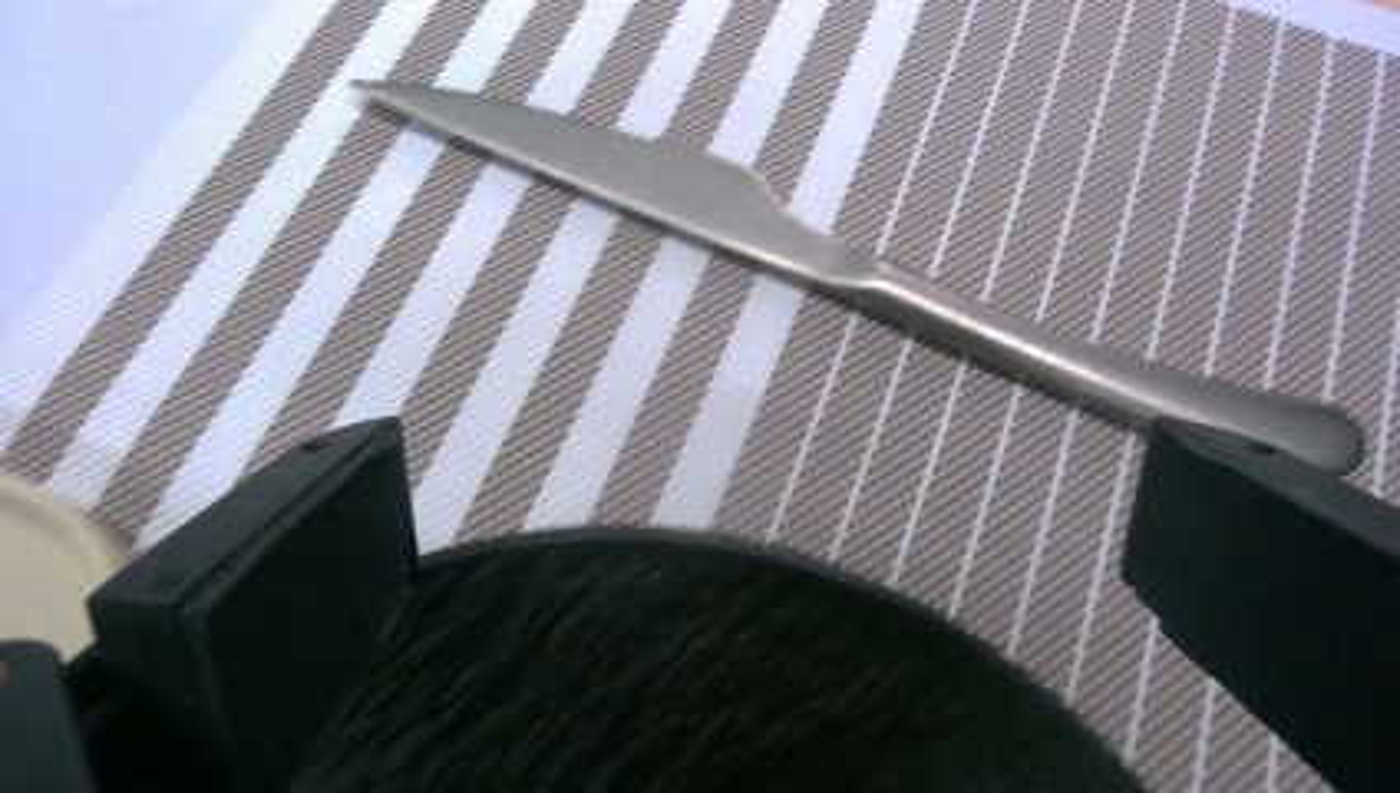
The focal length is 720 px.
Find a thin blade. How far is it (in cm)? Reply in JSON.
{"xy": [681, 189], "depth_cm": 16.2}
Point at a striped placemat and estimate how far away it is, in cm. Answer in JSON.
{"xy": [1114, 160], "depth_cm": 17.2}
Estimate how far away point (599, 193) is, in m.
0.161
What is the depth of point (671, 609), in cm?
11.9
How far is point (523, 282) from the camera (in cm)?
15.7
